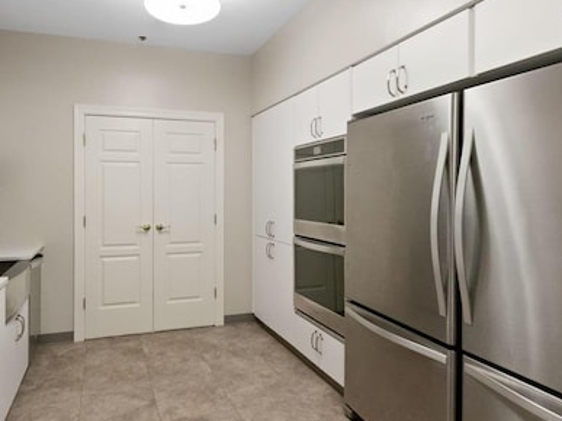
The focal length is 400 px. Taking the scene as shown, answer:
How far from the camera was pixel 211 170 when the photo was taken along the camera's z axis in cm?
395

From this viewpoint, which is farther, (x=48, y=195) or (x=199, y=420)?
(x=48, y=195)

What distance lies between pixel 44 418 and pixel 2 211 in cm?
186

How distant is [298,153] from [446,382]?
1.90 meters

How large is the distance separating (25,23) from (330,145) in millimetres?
2701

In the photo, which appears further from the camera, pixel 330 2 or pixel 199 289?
pixel 199 289

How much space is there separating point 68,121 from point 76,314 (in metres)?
1.74

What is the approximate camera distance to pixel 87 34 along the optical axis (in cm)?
333

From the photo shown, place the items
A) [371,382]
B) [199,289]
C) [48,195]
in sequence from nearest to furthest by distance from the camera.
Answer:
1. [371,382]
2. [48,195]
3. [199,289]

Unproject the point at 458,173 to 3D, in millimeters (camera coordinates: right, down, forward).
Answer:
(680, -147, 1672)

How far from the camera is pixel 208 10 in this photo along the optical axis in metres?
2.37

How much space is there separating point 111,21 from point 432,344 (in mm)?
3179

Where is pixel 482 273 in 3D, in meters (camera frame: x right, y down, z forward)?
(0.72, 0.23, 1.58)

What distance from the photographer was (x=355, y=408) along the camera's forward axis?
233 centimetres

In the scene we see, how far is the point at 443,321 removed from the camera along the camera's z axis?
1742 millimetres

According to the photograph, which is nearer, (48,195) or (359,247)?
(359,247)

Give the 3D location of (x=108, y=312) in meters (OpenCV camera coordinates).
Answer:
(-1.62, 0.95, 3.58)

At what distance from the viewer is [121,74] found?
3.57m

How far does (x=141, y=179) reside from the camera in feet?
12.0

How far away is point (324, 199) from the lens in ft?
9.08

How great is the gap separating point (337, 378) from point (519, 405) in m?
1.38

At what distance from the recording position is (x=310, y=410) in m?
2.53

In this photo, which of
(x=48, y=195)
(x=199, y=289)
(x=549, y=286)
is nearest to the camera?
(x=549, y=286)
